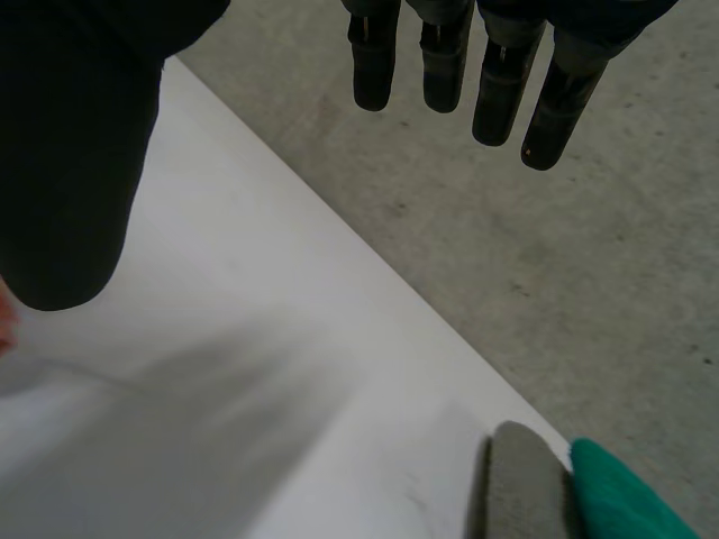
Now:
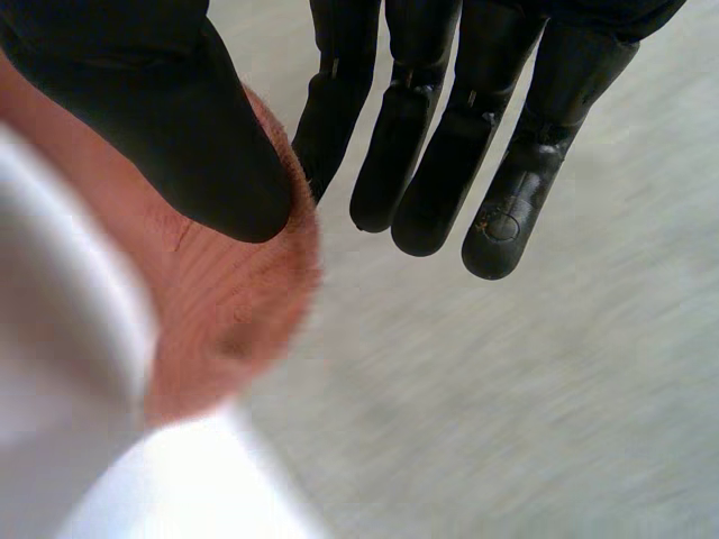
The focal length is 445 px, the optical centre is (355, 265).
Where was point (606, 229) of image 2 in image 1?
out of view
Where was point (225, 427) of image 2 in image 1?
[394, 286]
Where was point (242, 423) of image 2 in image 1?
[405, 286]
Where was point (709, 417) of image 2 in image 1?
out of view
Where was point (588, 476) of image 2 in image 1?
out of view
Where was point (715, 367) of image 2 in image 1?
out of view
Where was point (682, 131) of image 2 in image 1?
out of view
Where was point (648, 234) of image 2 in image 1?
out of view
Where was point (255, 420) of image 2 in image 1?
[416, 283]
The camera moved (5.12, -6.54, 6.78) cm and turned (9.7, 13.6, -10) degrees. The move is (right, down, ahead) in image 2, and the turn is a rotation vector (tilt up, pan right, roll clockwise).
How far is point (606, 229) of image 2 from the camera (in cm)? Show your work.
Same point in image 1: out of view, so can't triangulate
Estimated depth ≈ 56.4 cm
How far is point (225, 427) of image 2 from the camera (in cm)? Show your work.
Same point in image 1: (394, 286)
Lens distortion: small
Corrected for the turn = (394, 286) rotated by (-9.7, -13.6, 10) degrees = (277, 361)
Parallax in y = 361 - 427 = -66 px
Pixels from centre = 361 - 265 = 96 px
Depth = (focal length · move down - pixels from centre · move ahead) / parallax = (445 · (-6.54) - 96 · 6.78) / (-66) = (-2910.3 - 650.88) / (-66) = -3561.18 / (-66) = 54.0 cm
